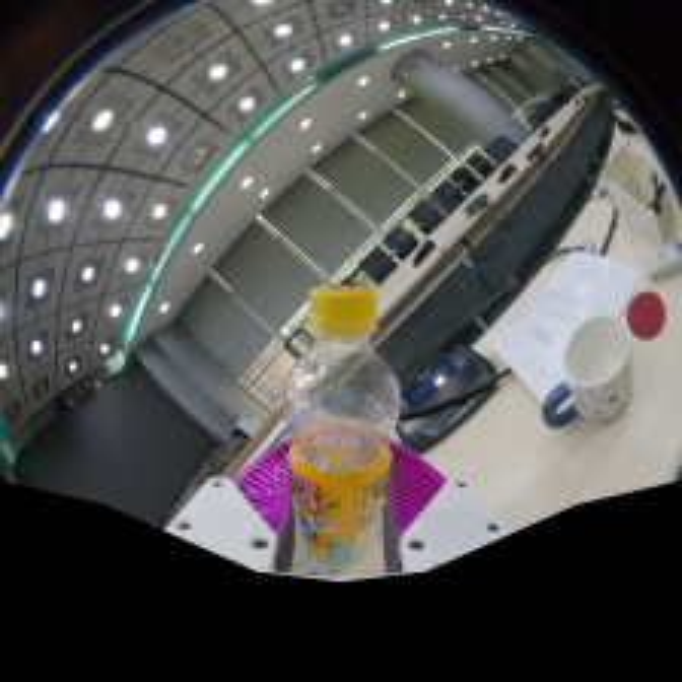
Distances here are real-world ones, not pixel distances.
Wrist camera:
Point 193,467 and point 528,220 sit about 4.90 m from each other.
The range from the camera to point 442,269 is 1.42 m.
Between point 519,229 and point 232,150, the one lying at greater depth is point 232,150.
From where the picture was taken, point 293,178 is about 4.30 m away.
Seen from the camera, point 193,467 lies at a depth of 3.23 m.
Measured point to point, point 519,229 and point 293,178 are 4.24 m apart.
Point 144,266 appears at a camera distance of 2.55 m.
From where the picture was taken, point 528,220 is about 1.39 m away.
